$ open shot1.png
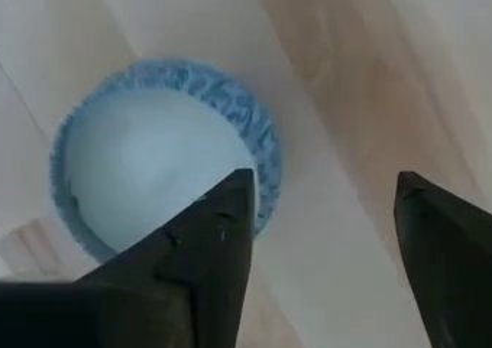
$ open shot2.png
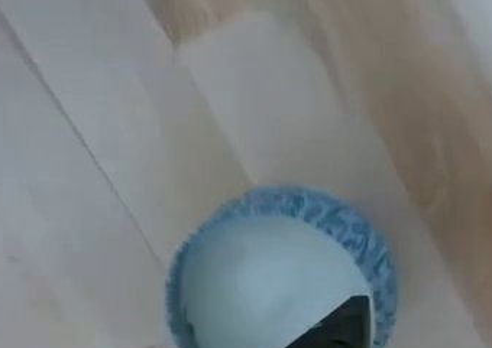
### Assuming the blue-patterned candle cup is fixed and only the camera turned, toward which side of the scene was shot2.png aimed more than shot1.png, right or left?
Left

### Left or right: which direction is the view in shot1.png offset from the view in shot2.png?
Right

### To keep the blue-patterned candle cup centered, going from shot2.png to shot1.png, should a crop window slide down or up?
Up

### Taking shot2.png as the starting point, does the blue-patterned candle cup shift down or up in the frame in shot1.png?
Up

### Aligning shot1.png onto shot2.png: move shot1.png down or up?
Down

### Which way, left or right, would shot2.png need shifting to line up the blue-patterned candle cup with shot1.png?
Left

